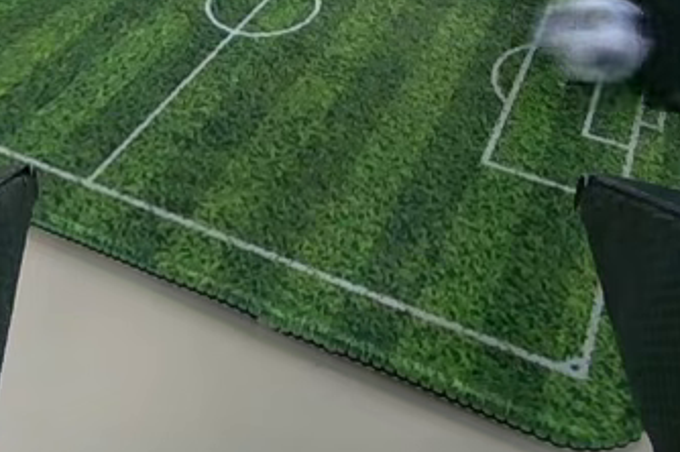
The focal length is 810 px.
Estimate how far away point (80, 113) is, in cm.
20.0
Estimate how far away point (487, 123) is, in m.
0.196
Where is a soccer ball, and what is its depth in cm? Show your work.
Position in the image: (597, 41)
Edge pixels: (536, 38), (648, 38)
Apparent span = 648 - 536 = 112 px
Actual span ≈ 2.9 cm
Distance = focal length · actual span / apparent span = 810 · 2.9 / 112 = 21.0 cm
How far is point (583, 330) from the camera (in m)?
0.147
